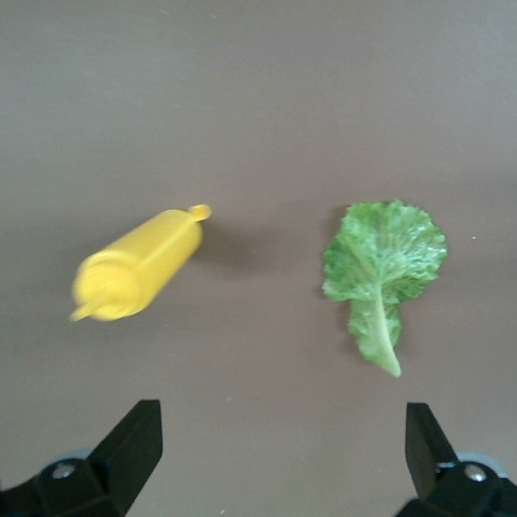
- Hauling the bottle at (x=120, y=279) over to the lettuce leaf, which side of the bottle at (x=120, y=279) is the leading side, right or left?
- Right
- Printed on a clear overhead transparency and flipped over, which side of the bottle at (x=120, y=279) would the lettuce leaf show up on, left or right?
- Left
- Moving the lettuce leaf and the bottle at (x=120, y=279) only sideways so that one eclipses the other as seen from the camera, which does the eclipsing, the bottle at (x=120, y=279) or the lettuce leaf?
- The bottle
